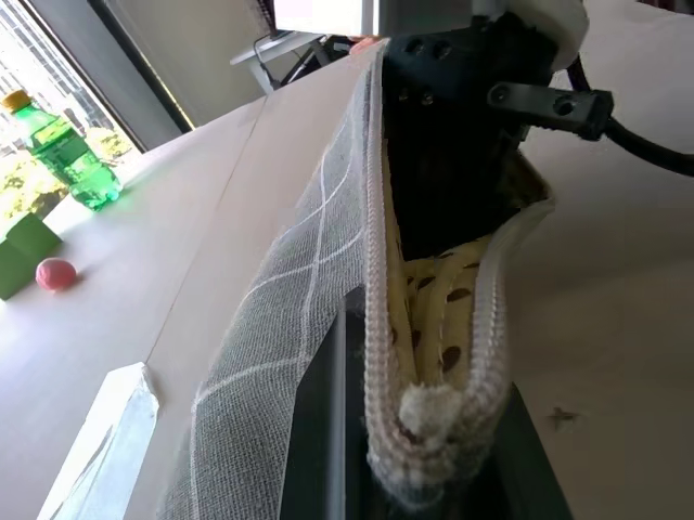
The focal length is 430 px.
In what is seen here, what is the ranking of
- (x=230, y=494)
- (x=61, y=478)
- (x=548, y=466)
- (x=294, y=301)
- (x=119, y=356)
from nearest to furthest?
(x=548, y=466) → (x=230, y=494) → (x=294, y=301) → (x=61, y=478) → (x=119, y=356)

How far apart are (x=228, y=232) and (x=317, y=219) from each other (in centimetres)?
22.3

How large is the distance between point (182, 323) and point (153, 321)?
0.110 ft

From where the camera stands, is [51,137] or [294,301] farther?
[51,137]

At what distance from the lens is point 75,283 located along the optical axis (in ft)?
1.415

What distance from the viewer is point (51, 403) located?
0.899 feet

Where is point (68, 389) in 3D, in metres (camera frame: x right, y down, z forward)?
(-0.185, 0.084, 0.278)

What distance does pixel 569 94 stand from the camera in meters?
0.108

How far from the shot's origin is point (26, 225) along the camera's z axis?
0.529 metres

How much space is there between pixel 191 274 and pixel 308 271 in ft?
0.746

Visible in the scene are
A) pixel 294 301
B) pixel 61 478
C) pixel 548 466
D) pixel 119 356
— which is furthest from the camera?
pixel 119 356

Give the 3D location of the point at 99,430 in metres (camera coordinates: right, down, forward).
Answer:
(-0.135, 0.091, 0.228)

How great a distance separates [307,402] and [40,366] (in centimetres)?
35.0

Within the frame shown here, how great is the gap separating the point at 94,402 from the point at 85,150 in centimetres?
44.9

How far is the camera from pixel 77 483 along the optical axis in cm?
20.7

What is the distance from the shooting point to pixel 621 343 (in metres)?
0.133

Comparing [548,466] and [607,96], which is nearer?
[548,466]

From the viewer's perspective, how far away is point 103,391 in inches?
10.13

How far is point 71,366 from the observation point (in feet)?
0.985

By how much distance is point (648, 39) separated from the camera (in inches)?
10.45

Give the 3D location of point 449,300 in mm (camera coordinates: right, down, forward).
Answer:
(19, 7, 80)

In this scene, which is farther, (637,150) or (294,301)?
(637,150)

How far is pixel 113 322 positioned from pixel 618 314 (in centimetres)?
32.6
